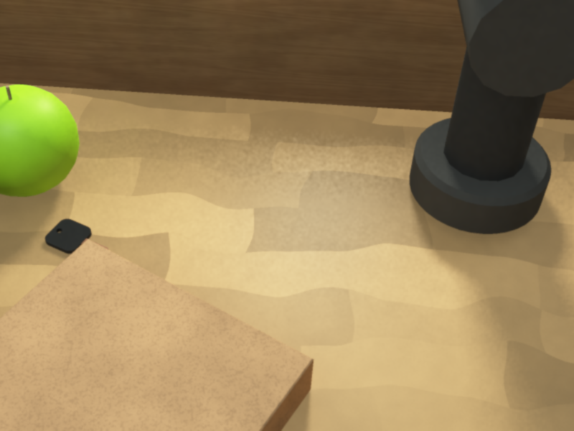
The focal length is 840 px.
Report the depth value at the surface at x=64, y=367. 0.455 m
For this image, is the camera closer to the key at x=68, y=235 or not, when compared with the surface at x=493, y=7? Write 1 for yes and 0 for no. 0
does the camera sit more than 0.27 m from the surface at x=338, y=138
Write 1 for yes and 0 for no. 1
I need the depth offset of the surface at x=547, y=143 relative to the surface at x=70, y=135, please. 0.087 m
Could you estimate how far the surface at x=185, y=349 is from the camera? 0.466 m
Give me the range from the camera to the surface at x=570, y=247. 0.576 m
